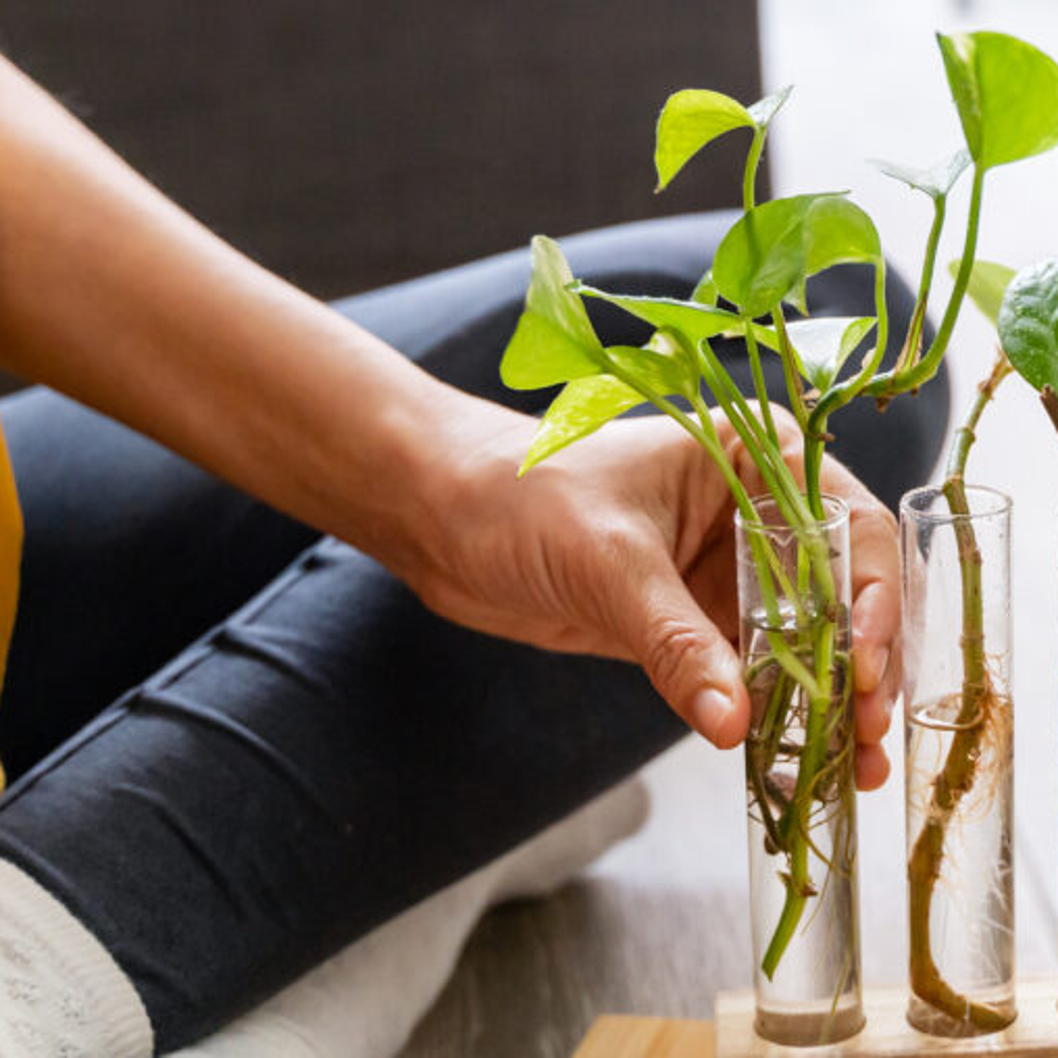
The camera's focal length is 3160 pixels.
(1) Find out if the plant cutting located at (788, 486) is farther than 60 centimeters from the camera
Yes or no?
Solution: Yes.
(2) Find the depth of the point at (317, 729). In centimeters, please.
Solution: About 110.0 centimeters.
(3) The point at (255, 879) — depth, in centimeters?
Solution: About 107.8 centimeters.
(4) Could you tell me how far apart the point at (317, 729) and the plant cutting located at (788, 486) really are, in centimeters?
Solution: About 32.4 centimeters.
(5) how far the point at (101, 321) from the point at (255, 879)
In centimeters, please.
Solution: About 20.0 centimeters.
(6) At what distance from the camera does the point at (101, 321) appear, in centimeters?
Solution: About 109.3 centimeters.
(7) What's the depth of the point at (540, 484) in this frame, in centimeters?
Solution: About 99.1 centimeters.
